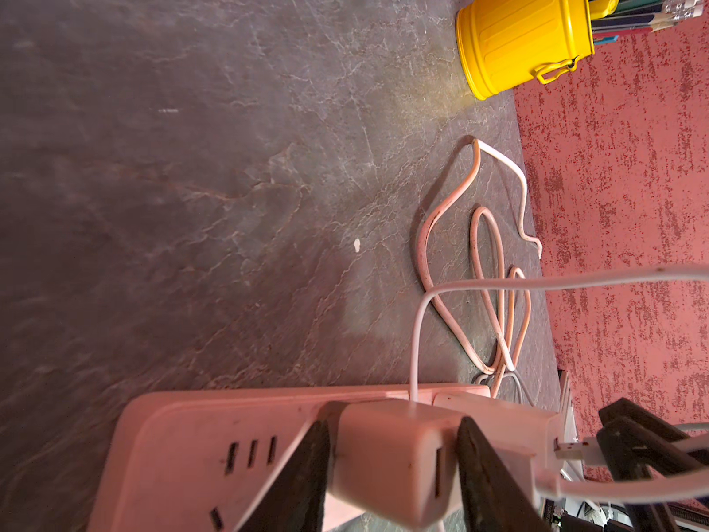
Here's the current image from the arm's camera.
- L/R of the yellow bucket at (521,39) w.r.t. gripper: Right.
- the yellow bucket at (521,39) axial distance ahead of gripper: 28.8 centimetres.
